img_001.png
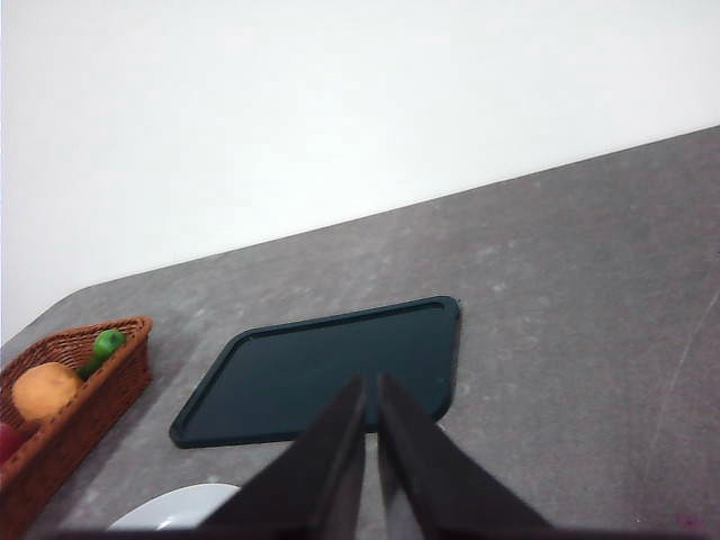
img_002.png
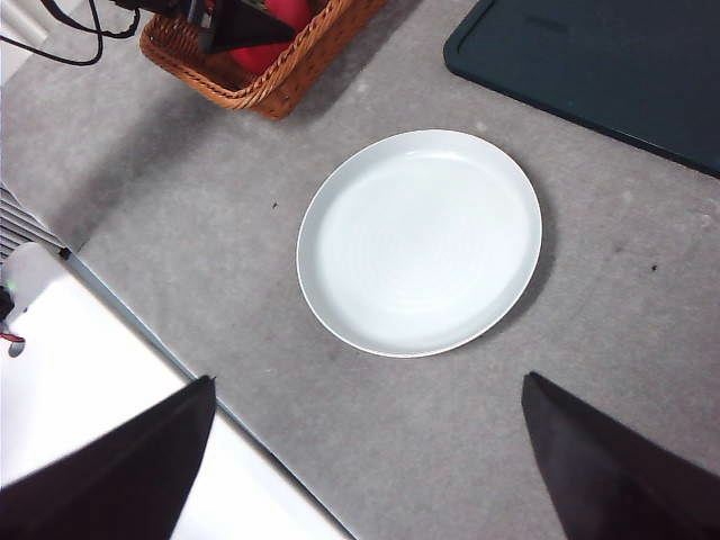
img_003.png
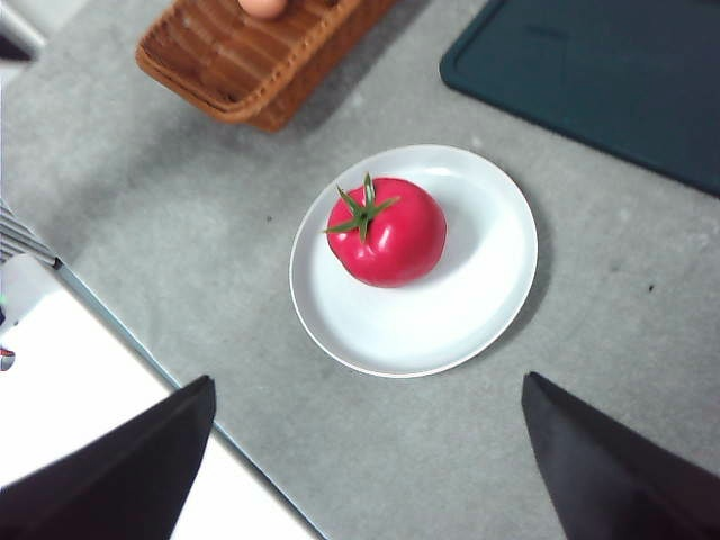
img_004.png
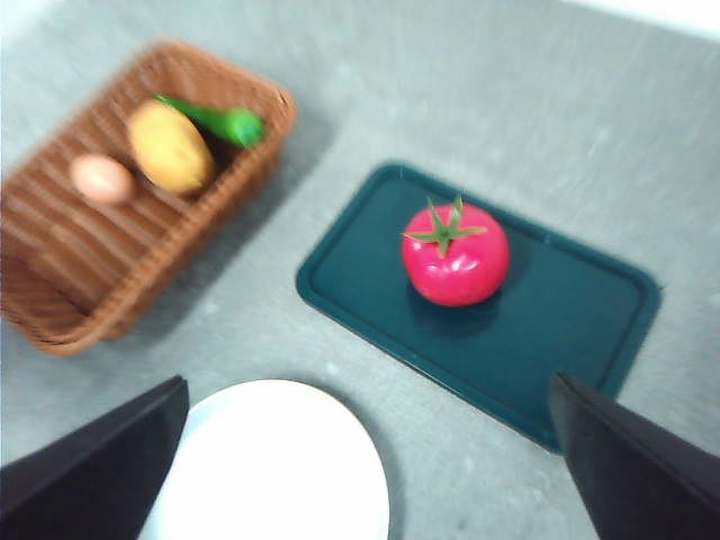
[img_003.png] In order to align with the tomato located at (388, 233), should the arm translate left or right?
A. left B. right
B
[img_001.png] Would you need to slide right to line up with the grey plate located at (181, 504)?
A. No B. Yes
A
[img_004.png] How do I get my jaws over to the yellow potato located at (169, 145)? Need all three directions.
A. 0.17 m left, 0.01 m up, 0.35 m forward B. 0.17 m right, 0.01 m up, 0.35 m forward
A
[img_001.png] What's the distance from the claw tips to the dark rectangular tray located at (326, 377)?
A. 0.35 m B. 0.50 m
A
